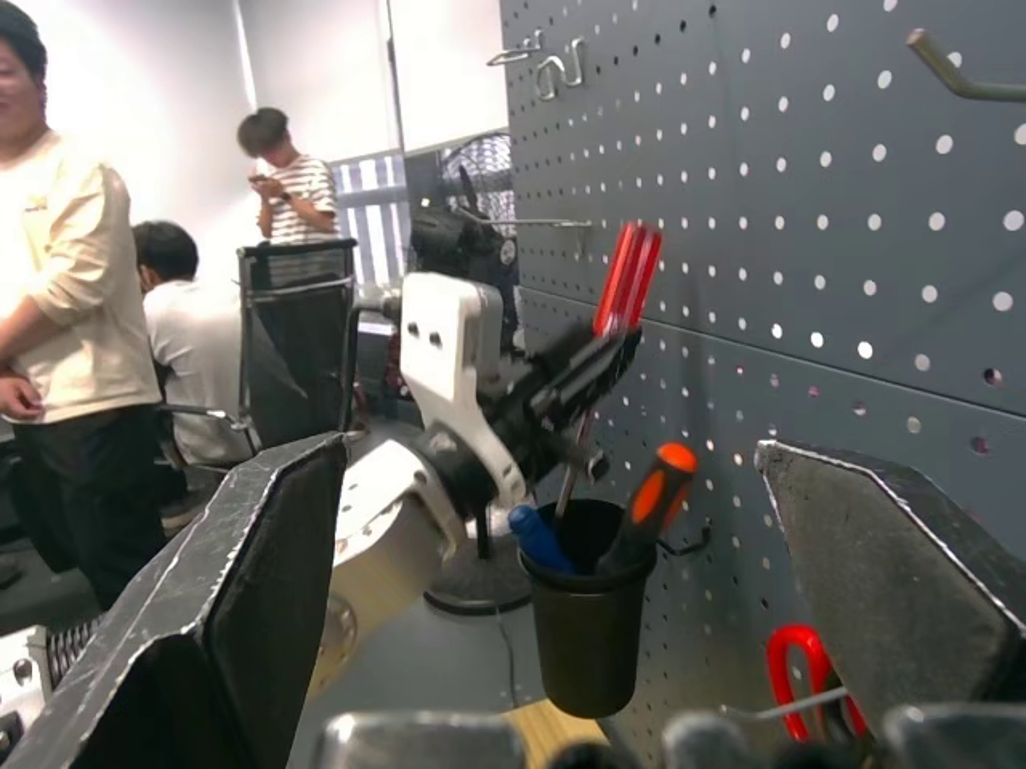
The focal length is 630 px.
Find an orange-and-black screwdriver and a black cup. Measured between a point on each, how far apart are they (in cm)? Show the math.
Orange-and-black screwdriver: at (661, 495), depth ~ 36.6 cm
Black cup: at (606, 664), depth ~ 39.7 cm
Offset across the image ~ 11.6 cm
Depth offset = 39.7 - 36.6 = 3.1 cm
Straight-line distance = sqrt(offset across the image**2 + depth offset**2) = sqrt(11.6**2 + 3.1**2) = 12.0 cm
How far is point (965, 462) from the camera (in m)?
0.229
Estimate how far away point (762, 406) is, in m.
0.328
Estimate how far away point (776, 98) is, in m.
0.287
